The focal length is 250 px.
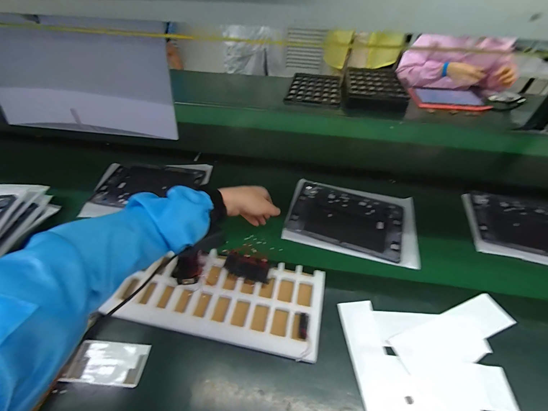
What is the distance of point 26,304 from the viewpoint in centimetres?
20.6

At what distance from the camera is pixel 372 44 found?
5.372 feet

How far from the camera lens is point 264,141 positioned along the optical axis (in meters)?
0.911

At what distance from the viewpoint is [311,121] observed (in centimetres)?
102.0

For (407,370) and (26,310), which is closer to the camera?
(26,310)

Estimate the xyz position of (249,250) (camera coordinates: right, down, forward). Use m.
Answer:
(-0.047, 0.086, 0.488)

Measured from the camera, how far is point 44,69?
0.693 m

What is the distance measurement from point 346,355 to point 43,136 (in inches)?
39.26

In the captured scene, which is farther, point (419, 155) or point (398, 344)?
point (419, 155)

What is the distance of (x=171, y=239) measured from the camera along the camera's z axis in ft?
1.119

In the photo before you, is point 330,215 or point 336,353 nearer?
point 336,353

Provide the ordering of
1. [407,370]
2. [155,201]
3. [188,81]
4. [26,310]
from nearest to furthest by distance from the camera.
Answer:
[26,310] → [155,201] → [407,370] → [188,81]

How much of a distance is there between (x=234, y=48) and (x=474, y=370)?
1540 mm

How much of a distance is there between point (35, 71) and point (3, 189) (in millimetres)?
363

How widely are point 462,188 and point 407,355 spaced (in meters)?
0.466

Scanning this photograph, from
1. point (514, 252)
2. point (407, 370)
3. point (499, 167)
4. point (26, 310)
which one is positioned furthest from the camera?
point (499, 167)

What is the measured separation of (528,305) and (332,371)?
0.386m

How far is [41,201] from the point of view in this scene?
56.3 centimetres

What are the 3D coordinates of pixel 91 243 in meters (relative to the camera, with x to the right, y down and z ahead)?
(-0.199, 0.042, 0.277)

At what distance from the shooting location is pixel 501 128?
0.914 metres

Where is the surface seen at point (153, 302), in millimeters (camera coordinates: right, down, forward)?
(-213, 171, 448)

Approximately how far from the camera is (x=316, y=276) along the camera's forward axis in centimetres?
47.3

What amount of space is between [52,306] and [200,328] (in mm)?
238
